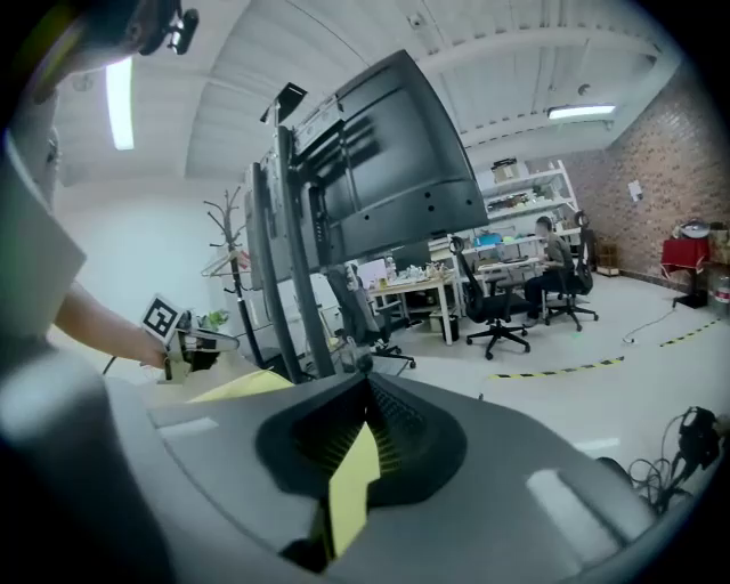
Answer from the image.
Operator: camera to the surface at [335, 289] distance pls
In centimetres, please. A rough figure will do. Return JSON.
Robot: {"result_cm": 148}
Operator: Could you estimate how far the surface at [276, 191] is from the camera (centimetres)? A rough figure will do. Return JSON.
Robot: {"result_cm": 51}
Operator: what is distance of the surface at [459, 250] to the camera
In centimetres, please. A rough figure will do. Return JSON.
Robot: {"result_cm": 149}
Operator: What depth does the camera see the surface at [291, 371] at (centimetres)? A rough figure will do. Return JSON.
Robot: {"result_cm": 58}
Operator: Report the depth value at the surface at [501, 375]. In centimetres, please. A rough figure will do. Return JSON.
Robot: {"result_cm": 104}
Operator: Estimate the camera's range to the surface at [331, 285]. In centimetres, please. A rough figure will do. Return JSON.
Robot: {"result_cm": 152}
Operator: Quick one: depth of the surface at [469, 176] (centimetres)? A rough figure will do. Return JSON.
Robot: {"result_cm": 30}
